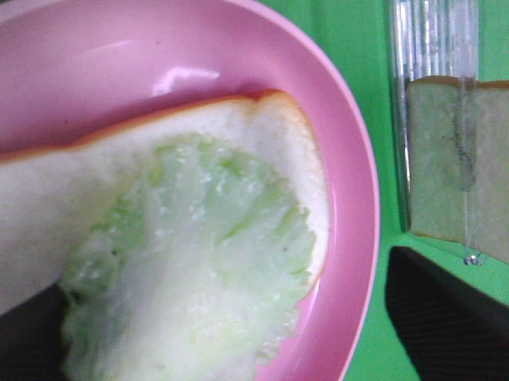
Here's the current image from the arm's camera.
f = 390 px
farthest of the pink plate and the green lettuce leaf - The green lettuce leaf
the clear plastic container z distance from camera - 292mm
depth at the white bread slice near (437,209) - 260mm
